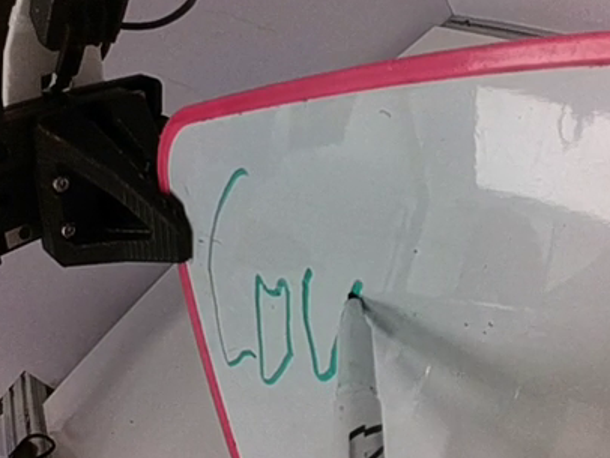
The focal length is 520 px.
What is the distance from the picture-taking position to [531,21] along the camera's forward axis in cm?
54.5

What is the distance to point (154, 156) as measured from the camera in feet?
0.623

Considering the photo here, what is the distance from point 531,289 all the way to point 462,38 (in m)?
0.577

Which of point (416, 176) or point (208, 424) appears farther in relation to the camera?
point (208, 424)

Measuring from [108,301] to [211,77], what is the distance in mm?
295

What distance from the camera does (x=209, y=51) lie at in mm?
555

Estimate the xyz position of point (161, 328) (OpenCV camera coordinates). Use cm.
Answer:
(-15.6, 10.5, 54.0)

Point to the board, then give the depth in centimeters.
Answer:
(570, 337), 9.1 centimeters

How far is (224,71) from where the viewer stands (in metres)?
0.573

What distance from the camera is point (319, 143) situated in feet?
0.401

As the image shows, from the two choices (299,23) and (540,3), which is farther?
(299,23)

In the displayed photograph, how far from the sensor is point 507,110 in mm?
87

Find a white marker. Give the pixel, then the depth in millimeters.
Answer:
(359, 412), 97 millimeters

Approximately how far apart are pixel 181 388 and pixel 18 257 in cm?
24.9

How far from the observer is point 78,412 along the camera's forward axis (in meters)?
0.528

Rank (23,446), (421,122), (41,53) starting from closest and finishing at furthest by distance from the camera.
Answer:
(421,122) < (41,53) < (23,446)

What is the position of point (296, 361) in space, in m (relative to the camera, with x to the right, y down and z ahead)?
(-0.003, 0.040, 0.156)

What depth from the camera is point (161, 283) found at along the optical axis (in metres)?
0.597

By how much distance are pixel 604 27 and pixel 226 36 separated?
41.4 cm
